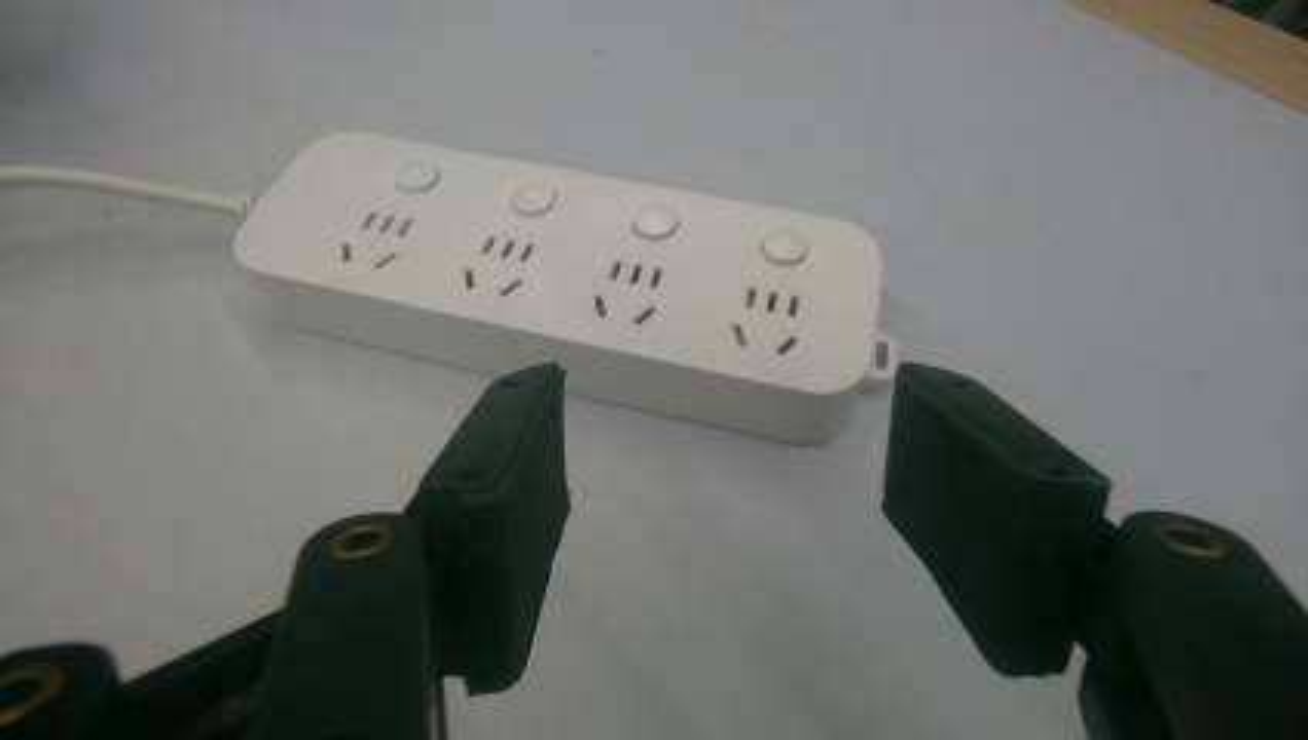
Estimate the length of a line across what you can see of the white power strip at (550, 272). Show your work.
Physical size ≈ 20.2 cm
Endpoints: (256, 207), (873, 344)
Apparent size = sqrt((873 - 256)^2 + (344 - 207)^2) = 632 px
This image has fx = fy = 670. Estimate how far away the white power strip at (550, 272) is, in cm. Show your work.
Depth = focal length * physical size / apparent size = 670 * 20.2 / 632 = 21.4 cm
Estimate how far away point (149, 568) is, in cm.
18.9
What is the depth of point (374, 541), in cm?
6.8
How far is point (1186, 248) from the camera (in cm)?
25.6
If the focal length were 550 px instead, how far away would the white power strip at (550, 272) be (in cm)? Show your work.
Depth = focal length * physical size / apparent size = 550 * 20.2 / 632 = 17.6 cm
